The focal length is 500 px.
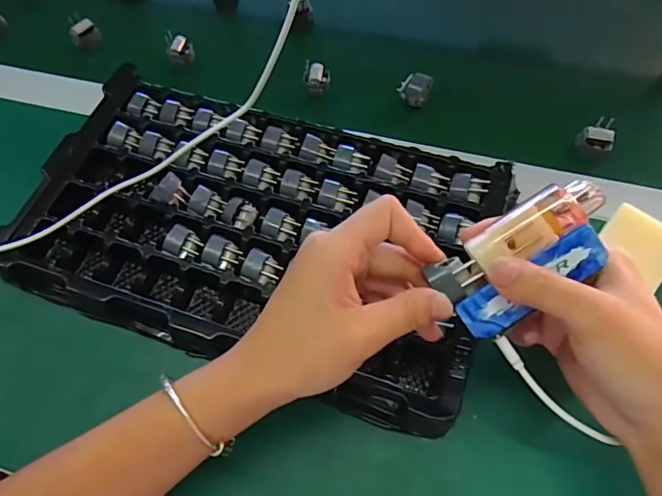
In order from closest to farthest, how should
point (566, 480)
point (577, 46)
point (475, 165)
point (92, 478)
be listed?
point (92, 478) < point (566, 480) < point (475, 165) < point (577, 46)

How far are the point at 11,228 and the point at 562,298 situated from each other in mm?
386

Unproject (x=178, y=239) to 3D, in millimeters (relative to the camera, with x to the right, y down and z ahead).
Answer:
(-117, -6, 378)

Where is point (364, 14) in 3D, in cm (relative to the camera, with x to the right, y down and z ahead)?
(4.2, -30.0, 63.8)

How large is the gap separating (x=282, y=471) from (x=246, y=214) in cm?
18.6

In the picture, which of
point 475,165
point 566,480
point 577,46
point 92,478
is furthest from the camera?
point 577,46

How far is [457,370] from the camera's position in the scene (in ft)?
1.04

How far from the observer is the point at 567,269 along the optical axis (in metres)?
0.26

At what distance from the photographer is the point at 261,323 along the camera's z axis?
0.27 meters

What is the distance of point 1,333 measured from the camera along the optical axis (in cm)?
36.5

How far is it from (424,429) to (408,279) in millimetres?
115

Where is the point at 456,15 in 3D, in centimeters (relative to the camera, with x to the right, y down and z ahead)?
(15.8, -29.5, 63.1)

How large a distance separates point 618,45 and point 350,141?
400 millimetres

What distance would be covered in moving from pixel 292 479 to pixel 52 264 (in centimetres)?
23.3

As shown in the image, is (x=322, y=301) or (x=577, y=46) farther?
(x=577, y=46)

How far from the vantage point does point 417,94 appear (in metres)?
0.47

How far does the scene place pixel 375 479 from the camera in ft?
1.07

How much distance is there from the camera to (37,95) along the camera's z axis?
1116 mm

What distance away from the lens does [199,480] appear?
31.0cm

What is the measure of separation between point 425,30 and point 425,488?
546 millimetres

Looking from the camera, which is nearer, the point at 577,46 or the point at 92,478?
the point at 92,478

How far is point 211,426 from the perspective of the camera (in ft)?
0.87

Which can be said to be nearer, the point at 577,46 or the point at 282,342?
the point at 282,342
